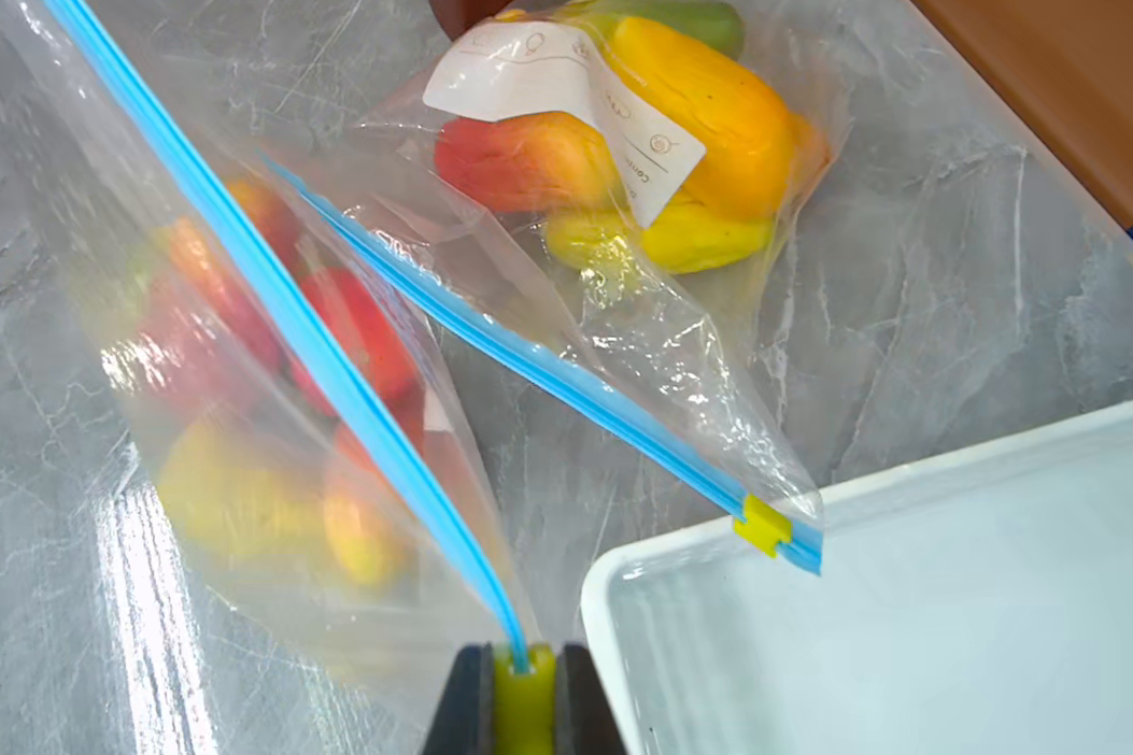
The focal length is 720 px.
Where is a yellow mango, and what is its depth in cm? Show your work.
Pixel: (680, 74)
Endpoints: (623, 78), (793, 177)
Apparent span = sqrt((793 - 623)^2 + (177 - 78)^2) = 197 px
True span: about 9.5 cm
Distance from the camera = focal length * true span / apparent span = 720 * 9.5 / 197 = 34.7 cm
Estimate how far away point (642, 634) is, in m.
0.344
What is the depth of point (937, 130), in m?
0.448
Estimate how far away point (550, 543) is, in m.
0.364
